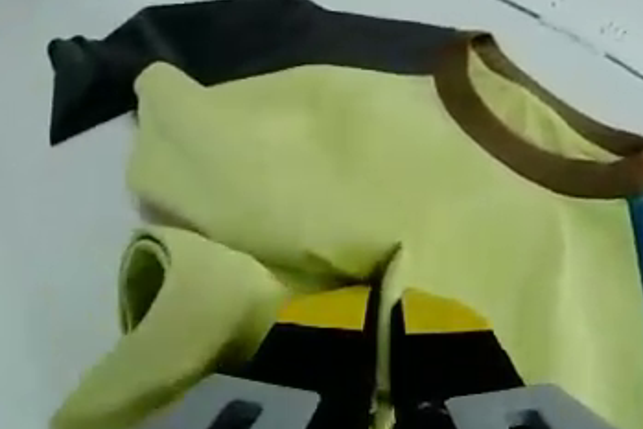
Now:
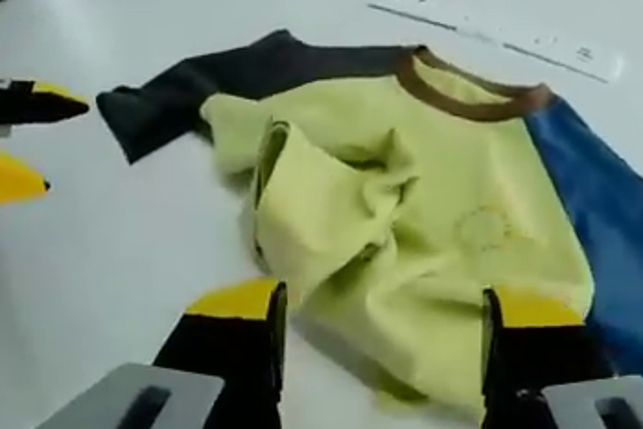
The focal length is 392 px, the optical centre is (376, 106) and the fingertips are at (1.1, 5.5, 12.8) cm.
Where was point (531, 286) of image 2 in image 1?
out of view
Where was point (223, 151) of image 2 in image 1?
[140, 154]
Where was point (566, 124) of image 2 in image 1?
out of view
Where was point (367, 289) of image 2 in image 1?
out of view
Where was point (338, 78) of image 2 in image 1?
[343, 66]
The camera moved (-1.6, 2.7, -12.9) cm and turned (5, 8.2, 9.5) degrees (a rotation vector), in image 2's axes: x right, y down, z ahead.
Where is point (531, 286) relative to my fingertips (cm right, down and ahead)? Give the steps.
In image 1: out of view, so can't triangulate
Depth by eye: about 16.6 cm
Right of the camera: about 7.5 cm
Down from the camera: about 8.8 cm
Offset = (right, down, depth) - fingertips = (7.5, 8.8, 16.6) - (1.1, 5.5, 12.8) = (6.4, 3.3, 3.8) cm
Is that point where the fingertips would close? no
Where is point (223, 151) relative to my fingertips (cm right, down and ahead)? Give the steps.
In image 1: (140, 154)
Lens distortion: too large to triangulate
Depth by eye: about 25.9 cm
Right of the camera: about -10.7 cm
Down from the camera: about 3.2 cm
Offset = (right, down, depth) - fingertips = (-10.7, 3.2, 25.9) - (1.1, 5.5, 12.8) = (-11.8, -2.3, 13.1) cm
Is that point where the fingertips would close? no
